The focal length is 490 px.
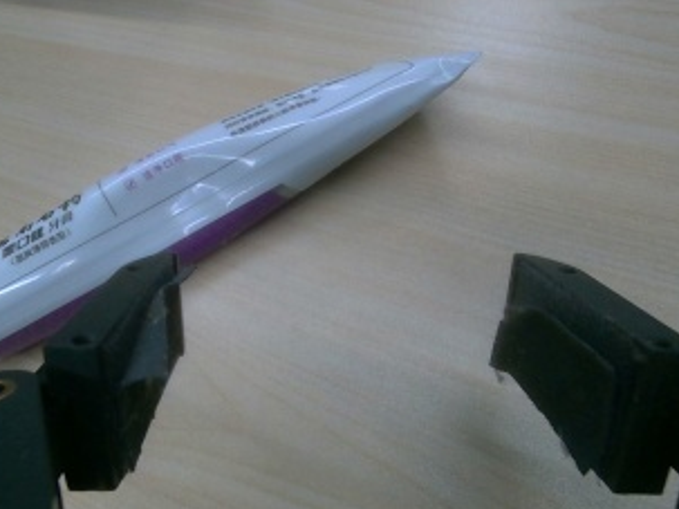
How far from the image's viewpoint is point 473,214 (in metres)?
0.158

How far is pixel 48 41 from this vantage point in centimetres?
23.7

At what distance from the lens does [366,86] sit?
0.505 ft

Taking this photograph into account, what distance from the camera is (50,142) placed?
19.8cm

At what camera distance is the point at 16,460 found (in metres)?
0.050

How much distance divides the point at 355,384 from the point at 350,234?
0.049 m

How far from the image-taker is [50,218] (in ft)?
0.451

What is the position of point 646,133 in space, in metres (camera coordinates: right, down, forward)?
(0.099, -0.039, 0.166)

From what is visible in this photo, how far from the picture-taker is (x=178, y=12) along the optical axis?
23.5 cm

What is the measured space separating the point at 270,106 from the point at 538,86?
99 mm

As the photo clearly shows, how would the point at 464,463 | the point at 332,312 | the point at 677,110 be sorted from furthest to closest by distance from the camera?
the point at 677,110, the point at 332,312, the point at 464,463

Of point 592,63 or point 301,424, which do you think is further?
point 592,63

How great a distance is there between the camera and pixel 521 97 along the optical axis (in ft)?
0.590

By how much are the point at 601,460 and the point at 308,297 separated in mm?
91

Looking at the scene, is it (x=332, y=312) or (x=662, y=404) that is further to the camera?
(x=332, y=312)

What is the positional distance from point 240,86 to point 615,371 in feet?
0.580

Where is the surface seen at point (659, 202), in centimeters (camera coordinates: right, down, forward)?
(9.5, -1.5, 15.2)

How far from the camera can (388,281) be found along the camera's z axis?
0.149 meters

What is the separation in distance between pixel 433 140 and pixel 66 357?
143mm

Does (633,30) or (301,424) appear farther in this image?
(633,30)

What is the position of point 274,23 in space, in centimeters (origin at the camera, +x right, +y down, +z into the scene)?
(-3.0, -10.6, 22.1)

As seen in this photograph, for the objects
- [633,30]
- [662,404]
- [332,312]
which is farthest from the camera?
[633,30]
